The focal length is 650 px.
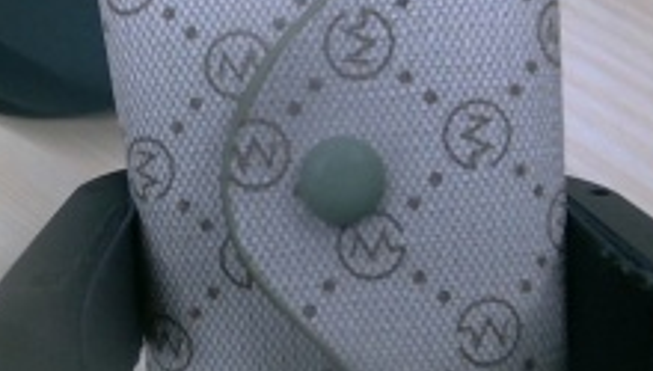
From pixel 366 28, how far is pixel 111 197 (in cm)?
4.0

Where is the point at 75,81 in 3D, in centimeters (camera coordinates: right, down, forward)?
(-8.7, -3.6, 21.8)

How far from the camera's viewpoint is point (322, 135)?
0.07 metres

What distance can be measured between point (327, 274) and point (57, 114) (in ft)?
0.57

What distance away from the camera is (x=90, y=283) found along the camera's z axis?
0.07 m

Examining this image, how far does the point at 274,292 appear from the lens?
0.08 m

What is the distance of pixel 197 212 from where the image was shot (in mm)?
76

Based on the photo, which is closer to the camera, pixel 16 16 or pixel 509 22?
pixel 509 22

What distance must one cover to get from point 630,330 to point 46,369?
6.3 centimetres

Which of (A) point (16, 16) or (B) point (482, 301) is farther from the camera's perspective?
(A) point (16, 16)

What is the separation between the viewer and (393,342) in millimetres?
78

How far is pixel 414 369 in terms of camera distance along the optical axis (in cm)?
7.9

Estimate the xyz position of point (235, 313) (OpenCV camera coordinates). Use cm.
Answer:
(-1.1, 1.5, 7.8)

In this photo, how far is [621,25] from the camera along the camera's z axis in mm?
207

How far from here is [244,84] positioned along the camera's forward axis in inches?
2.87

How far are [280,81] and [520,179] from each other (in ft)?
0.10

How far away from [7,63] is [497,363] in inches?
7.98

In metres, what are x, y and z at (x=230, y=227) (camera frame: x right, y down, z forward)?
(-0.012, 0.005, 0.076)

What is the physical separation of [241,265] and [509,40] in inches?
1.57

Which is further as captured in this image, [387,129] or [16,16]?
[16,16]

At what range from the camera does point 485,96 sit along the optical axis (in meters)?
0.07
